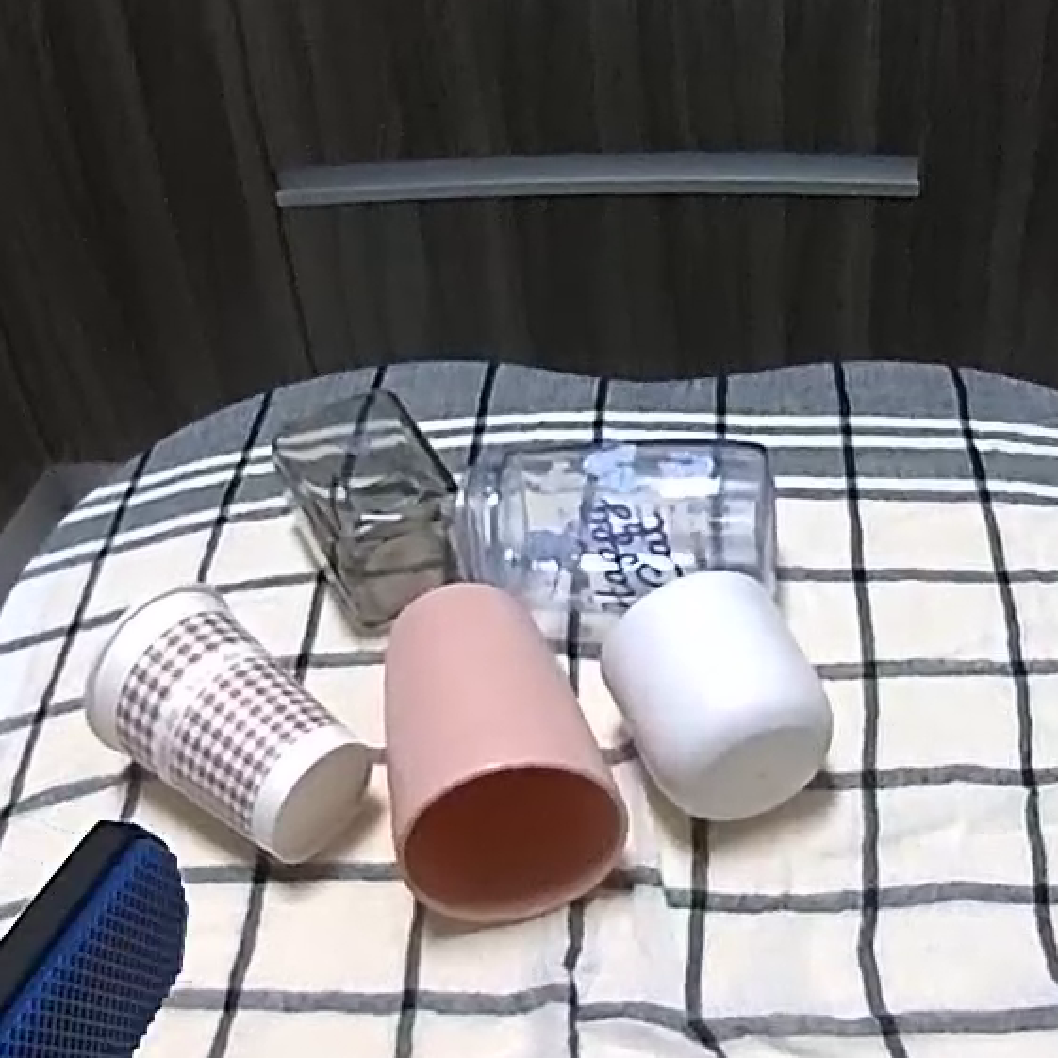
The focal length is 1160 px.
Query: When the patterned paper cup located at (189,696) is moved to the white cup located at (723,704), does it go right or left in the photo?
Result: right
Query: Is the pink cup located at (493,764) less than 200 millimeters wide from edge to edge? (Y/N)
Result: Y
Query: Is the width of the white cup located at (723,704) smaller than 40 millimeters? (Y/N)
Result: N
Query: Using the patterned paper cup located at (189,696) as the anchor, say whether the pink cup located at (493,764) is right or left of it in the image.
Result: right
